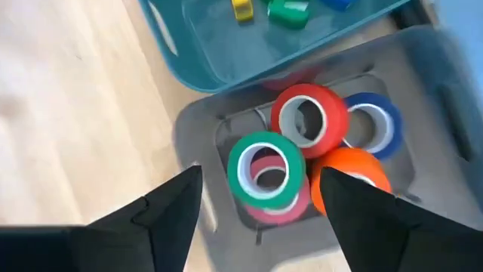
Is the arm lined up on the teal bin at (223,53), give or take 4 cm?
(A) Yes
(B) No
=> B
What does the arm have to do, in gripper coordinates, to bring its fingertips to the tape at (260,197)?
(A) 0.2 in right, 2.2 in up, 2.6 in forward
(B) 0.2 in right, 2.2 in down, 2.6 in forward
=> B
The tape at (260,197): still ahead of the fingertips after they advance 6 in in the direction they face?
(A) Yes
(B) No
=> B
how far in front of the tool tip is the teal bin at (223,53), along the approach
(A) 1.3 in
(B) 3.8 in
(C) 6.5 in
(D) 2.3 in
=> C
